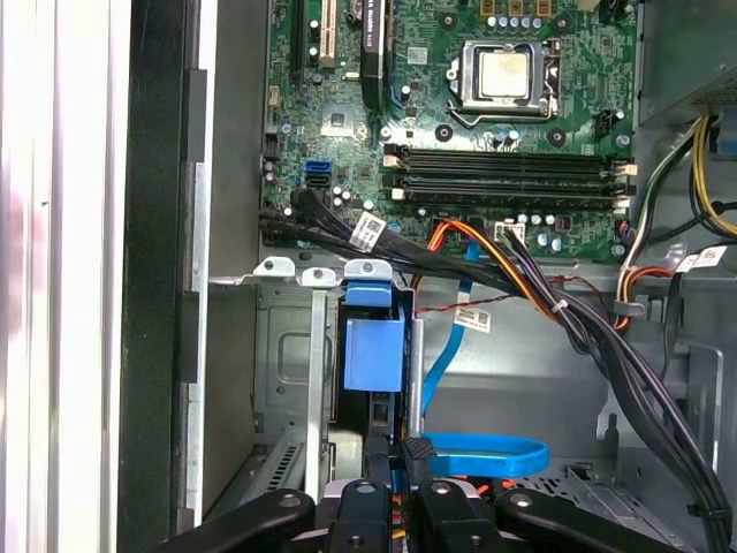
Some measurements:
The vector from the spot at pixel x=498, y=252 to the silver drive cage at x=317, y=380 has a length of 5.3 inches.
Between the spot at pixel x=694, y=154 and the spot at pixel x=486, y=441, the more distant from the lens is the spot at pixel x=694, y=154.
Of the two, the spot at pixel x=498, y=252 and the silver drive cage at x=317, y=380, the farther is the spot at pixel x=498, y=252.
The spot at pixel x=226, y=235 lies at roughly 9.2 inches from the camera.
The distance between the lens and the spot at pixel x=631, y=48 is 11.9 inches.
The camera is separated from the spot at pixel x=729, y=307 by 8.4 inches.
